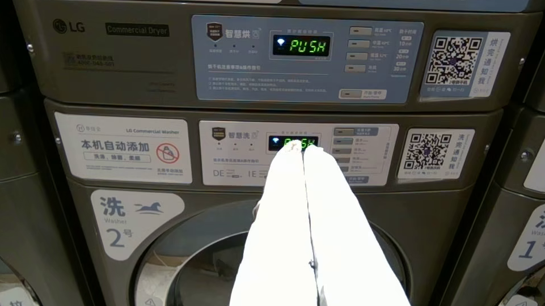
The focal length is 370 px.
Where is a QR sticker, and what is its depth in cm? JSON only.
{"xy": [456, 50], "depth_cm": 47.1}
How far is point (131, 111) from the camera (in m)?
0.495
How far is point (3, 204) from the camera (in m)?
0.589
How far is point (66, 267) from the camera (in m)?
0.690
